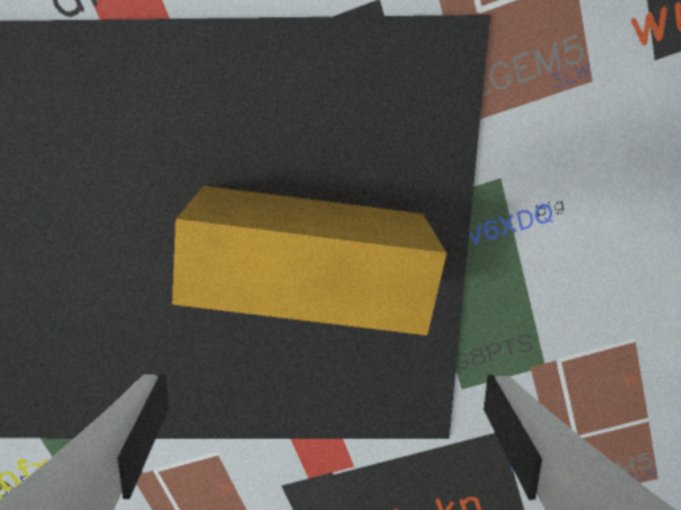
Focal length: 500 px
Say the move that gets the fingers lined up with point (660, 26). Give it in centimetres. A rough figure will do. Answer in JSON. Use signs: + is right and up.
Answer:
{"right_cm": 16, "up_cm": 10}
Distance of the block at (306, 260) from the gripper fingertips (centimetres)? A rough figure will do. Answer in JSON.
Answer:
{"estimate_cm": 9}
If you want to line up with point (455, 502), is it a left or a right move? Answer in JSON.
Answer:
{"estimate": "right"}
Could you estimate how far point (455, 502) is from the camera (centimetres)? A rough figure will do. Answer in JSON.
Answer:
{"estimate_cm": 33}
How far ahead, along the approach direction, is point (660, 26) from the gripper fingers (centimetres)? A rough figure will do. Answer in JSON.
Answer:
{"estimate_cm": 14}
